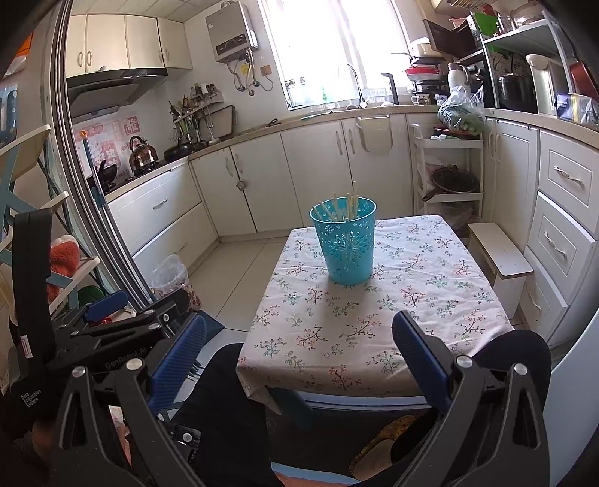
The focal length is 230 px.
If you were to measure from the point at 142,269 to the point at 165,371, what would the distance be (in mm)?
1347

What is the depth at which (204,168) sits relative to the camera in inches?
58.68

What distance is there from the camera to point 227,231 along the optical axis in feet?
5.792

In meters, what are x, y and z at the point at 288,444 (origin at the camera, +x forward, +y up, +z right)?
(0.528, -0.601, -0.037)

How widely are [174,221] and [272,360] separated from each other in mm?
1350

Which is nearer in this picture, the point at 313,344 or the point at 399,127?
the point at 313,344

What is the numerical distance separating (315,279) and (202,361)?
28.50 inches

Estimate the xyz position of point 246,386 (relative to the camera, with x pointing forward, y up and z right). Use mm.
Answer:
(348, -240, -94)

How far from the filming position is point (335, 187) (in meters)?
1.359

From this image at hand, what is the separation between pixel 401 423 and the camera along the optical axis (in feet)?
1.470

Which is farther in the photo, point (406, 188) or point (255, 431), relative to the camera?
point (406, 188)

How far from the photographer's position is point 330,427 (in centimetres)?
55.1

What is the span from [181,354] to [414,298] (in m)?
0.426

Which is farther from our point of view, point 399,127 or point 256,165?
point 256,165

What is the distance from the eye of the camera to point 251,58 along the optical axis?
133.5 centimetres

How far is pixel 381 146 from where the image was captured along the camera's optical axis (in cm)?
105.4

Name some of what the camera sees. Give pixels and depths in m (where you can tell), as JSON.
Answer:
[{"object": "white step stool", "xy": [500, 259]}, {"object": "turquoise perforated bin", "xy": [346, 242], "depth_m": 0.424}, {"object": "floral cloth", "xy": [375, 318], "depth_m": 0.393}]

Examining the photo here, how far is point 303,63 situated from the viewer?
1405mm
